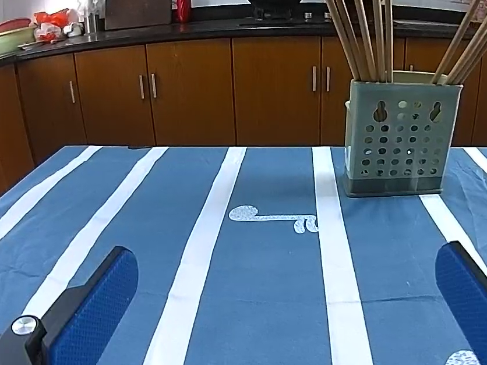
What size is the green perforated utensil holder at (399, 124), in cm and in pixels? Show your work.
Actual size ≈ 15.1 cm
Opposite edges: (399, 194), (405, 71)
Size in the image = √((405 - 399)² + (194 - 71)²) = 123 px
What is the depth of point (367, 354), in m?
0.216
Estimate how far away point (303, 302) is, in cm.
26.8
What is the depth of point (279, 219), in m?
0.385
